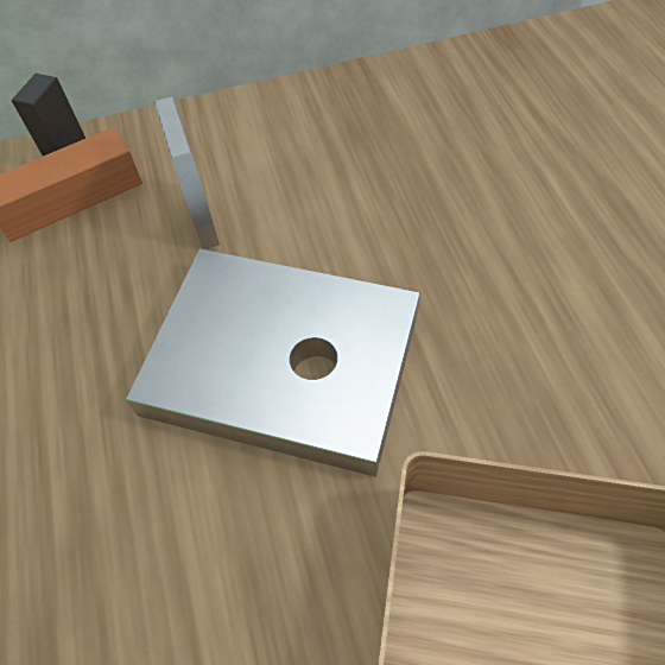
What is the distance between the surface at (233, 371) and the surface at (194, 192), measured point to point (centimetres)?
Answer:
11.4
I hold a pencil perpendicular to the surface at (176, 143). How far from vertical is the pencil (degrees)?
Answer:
0
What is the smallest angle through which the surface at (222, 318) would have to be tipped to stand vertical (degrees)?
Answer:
90
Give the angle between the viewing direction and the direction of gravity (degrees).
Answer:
32
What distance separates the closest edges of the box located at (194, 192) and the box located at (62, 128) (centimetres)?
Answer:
8.8
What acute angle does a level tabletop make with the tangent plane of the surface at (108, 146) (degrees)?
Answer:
0
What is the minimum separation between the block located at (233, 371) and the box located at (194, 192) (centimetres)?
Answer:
1.6
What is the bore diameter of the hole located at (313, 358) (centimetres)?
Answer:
2.7
